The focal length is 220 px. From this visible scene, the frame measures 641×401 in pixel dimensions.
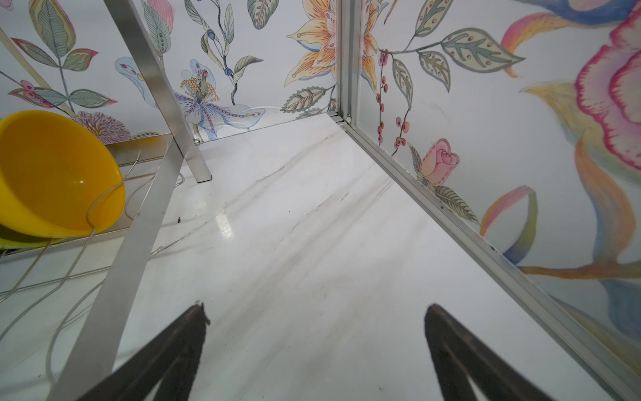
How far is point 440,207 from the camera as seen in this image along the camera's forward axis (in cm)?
32.2

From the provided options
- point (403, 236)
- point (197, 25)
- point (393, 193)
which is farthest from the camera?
point (197, 25)

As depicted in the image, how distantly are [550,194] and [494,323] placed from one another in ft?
0.413

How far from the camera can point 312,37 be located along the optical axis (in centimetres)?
42.1

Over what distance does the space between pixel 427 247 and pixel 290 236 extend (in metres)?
0.138

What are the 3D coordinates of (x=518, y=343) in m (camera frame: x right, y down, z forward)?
(0.147, 0.102, 0.159)

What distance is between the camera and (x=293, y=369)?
159 millimetres

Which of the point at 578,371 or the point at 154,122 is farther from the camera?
the point at 154,122

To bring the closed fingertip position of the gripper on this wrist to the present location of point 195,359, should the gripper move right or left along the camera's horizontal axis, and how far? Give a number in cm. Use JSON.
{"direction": "left", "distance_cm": 4.5}

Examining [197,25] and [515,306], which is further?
[197,25]

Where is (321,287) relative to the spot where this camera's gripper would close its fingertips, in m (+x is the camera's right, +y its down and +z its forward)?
(0.009, 0.031, 0.105)

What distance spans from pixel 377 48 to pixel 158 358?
1.448 ft

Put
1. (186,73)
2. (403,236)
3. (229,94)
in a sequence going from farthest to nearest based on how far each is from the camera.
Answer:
(229,94) → (186,73) → (403,236)

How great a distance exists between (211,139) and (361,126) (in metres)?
0.317

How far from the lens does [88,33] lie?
0.328m

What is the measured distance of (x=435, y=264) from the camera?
0.677 ft

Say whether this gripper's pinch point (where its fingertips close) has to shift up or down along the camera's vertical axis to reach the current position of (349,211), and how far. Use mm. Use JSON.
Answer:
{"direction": "up", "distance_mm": 28}

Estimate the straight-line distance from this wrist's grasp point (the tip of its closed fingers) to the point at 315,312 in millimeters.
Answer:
100

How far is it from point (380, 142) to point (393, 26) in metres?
0.176

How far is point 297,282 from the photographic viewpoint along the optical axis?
0.204 metres

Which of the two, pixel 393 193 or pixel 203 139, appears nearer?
pixel 393 193

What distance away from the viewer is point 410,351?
161 millimetres

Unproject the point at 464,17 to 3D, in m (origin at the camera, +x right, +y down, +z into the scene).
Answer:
(0.160, -0.169, 0.233)

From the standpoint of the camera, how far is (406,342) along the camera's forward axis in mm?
165

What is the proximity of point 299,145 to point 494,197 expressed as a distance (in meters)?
0.272

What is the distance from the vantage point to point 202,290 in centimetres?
20.7

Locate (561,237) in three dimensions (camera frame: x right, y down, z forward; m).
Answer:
(0.229, 0.041, 0.206)
